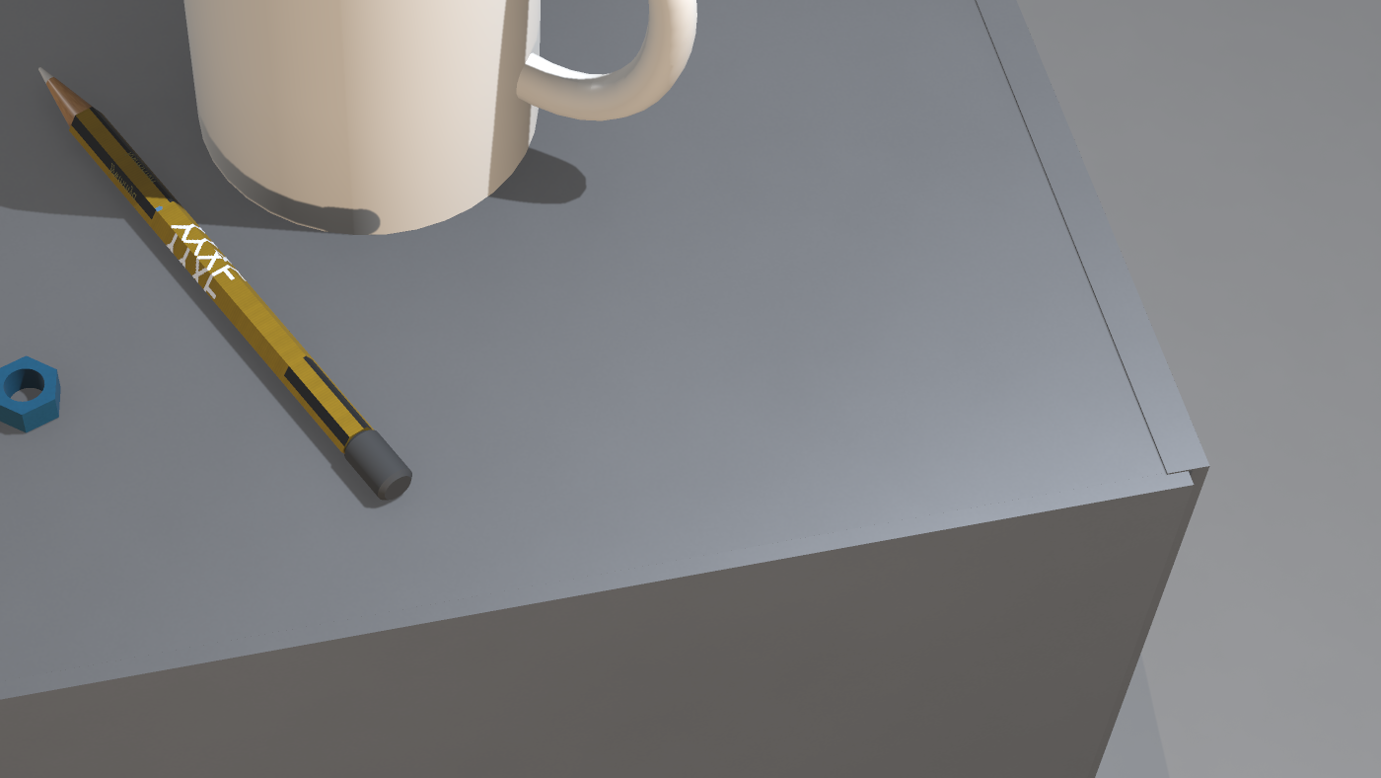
The z-distance from the camera to the nut located at column 34, row 408 is 58.0 centimeters.
From the lens, the pencil located at column 234, row 296 is about 59.8 centimeters away.
The distance from the nut located at column 34, row 408 to the pencil located at column 234, row 296 is 4.8 centimeters.
